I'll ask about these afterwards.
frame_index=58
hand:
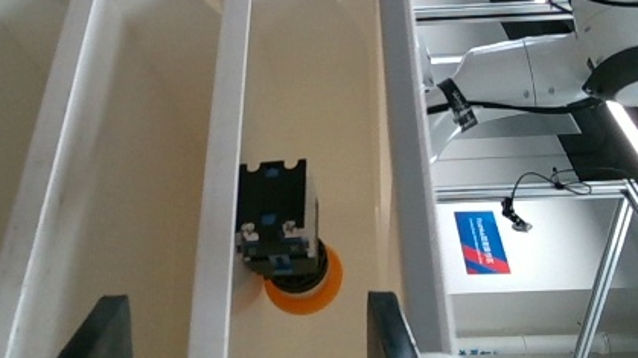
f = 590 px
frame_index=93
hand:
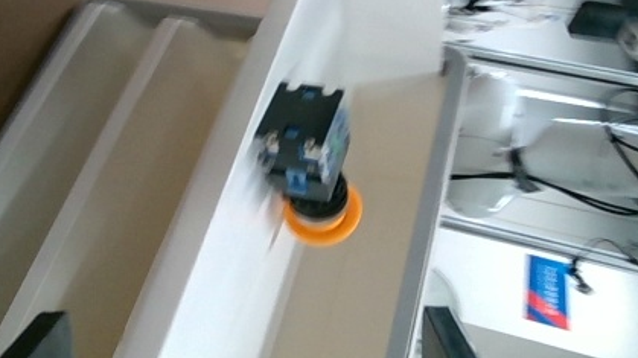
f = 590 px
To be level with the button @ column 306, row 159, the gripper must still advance 108 mm.
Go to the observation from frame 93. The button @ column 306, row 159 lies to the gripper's right.
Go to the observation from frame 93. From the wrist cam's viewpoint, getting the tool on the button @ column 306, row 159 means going up.
